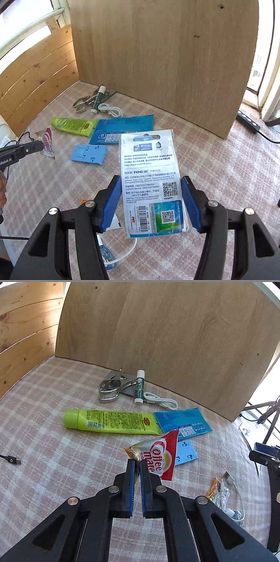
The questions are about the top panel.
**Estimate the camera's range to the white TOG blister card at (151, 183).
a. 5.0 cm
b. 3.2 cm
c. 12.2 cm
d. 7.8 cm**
c. 12.2 cm

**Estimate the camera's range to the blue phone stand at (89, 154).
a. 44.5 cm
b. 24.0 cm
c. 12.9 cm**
b. 24.0 cm

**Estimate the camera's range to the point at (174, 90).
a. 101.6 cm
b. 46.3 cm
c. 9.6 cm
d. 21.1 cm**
d. 21.1 cm

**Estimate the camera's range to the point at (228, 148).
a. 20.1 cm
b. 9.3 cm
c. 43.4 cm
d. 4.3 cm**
a. 20.1 cm

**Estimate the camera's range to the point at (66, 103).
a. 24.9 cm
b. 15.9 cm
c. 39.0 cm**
c. 39.0 cm

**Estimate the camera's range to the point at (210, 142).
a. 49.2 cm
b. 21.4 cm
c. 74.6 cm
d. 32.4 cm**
b. 21.4 cm

